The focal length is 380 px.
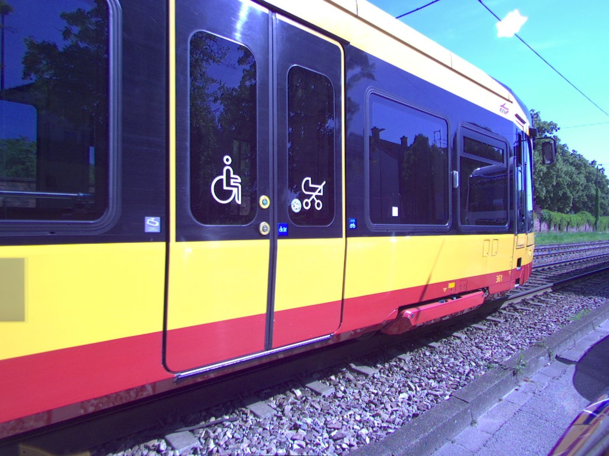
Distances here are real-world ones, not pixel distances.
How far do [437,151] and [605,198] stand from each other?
9745 cm

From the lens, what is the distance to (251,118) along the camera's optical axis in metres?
2.52

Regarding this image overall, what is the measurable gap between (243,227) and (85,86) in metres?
1.17

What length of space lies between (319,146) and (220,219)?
4196 mm

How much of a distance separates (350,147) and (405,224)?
3.27 m

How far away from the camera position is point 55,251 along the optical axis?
1789mm

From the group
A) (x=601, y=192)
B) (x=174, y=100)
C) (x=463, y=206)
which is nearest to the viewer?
(x=174, y=100)

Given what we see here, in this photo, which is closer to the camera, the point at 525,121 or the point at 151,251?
the point at 151,251

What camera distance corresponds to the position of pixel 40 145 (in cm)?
172

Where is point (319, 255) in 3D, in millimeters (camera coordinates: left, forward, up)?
(-116, 2980, -208)

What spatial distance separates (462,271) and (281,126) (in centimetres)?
307

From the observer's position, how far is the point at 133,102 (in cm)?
201

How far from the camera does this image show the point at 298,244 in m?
2.83

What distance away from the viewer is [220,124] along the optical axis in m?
2.41

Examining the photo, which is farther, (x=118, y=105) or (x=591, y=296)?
(x=591, y=296)

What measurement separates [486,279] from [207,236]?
13.4ft

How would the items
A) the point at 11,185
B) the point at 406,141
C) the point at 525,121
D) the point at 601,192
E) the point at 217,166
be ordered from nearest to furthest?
the point at 11,185
the point at 217,166
the point at 406,141
the point at 525,121
the point at 601,192

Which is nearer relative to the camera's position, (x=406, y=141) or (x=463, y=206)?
(x=406, y=141)

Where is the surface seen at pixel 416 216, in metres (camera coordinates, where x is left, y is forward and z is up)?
(-1.11, 3.81, 0.12)

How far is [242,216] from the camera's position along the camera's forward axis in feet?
7.87

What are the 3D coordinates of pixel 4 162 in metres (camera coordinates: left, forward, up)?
(1.38, 1.68, 0.29)

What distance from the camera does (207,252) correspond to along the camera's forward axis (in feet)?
7.64

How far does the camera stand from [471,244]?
4.67m
